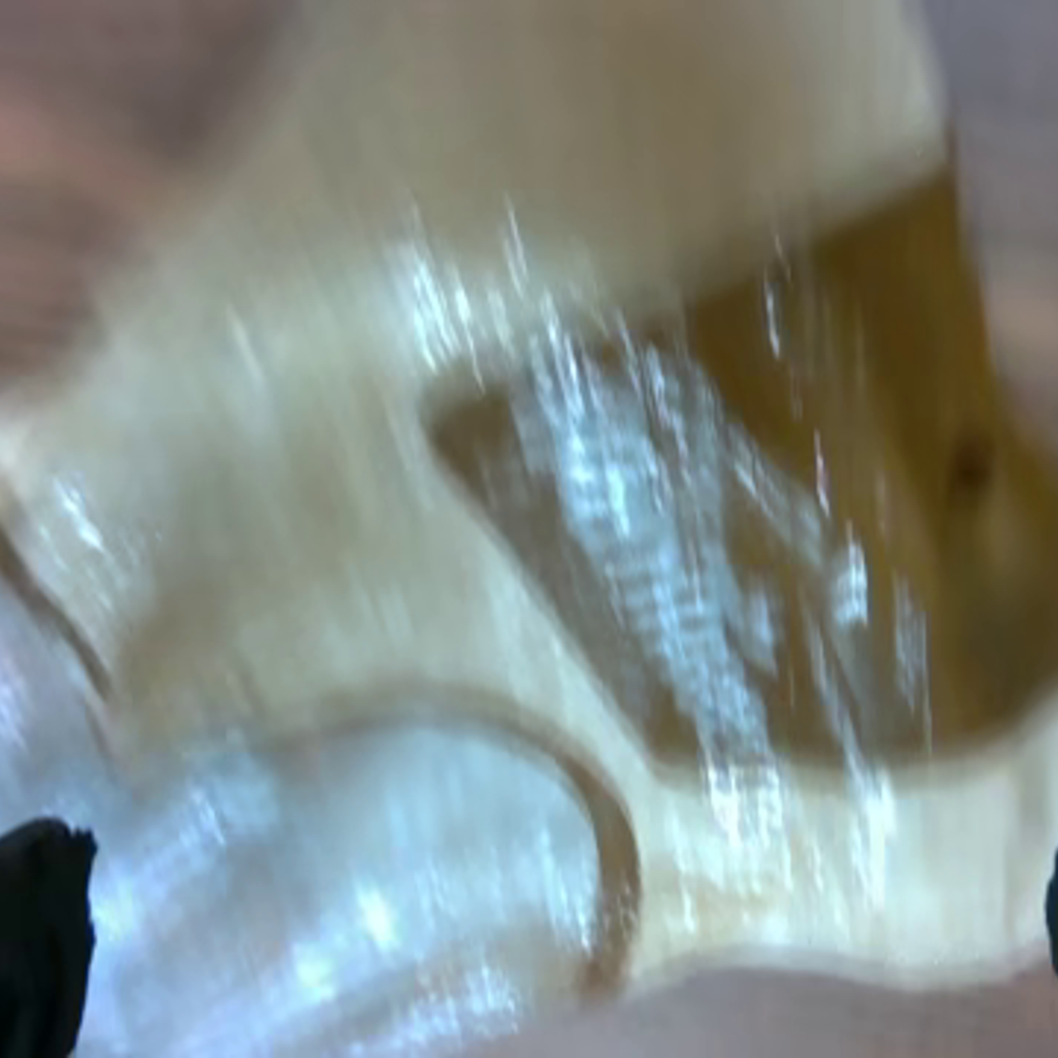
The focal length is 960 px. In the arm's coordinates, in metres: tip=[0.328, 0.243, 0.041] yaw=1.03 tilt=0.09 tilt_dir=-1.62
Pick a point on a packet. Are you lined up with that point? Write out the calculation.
Packet: at (633, 559)
Where the gripper would land: (621, 625)
Error right in the image: about 0.002 m
Error up in the image: about 0.010 m
Image right, in the arm's axes = (cos(yaw), sin(yaw)) = (cos(1.03), sin(1.03)) = (0.515, 0.857)
Image up, in the arm's axes = (-sin(yaw), cos(yaw)) = (-0.857, 0.515)
Move = error right * image right + error up * image up = 0.002 * (0.515, 0.857) + 0.010 * (-0.857, 0.515) = (-0.008, 0.007) m
New position = tip + move = (0.328, 0.243) + (-0.008, 0.007) = (0.320, 0.250) m
Distance to move = sqrt((-0.008)^2 + 0.007^2) = 0.011 m
Lined up (within 0.02 m)? 0.011 < 0.02, so yes
